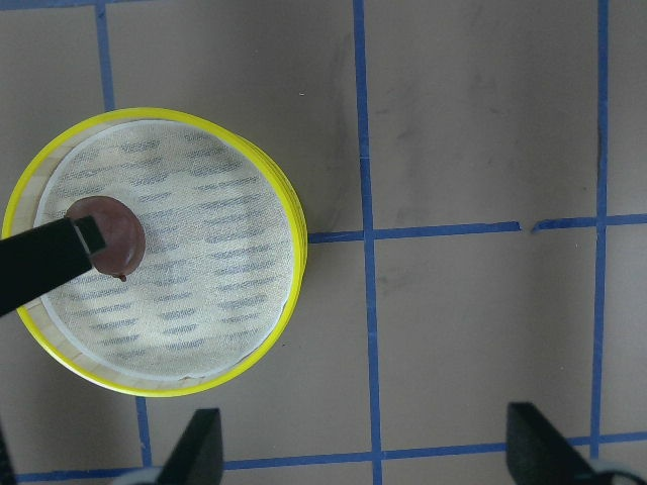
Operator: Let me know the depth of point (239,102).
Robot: 45.3 centimeters.
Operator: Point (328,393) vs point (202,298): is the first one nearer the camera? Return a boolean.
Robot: false
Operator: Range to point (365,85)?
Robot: 45.5 centimeters.
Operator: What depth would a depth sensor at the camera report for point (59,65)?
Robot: The camera is 44.4 centimeters from point (59,65).
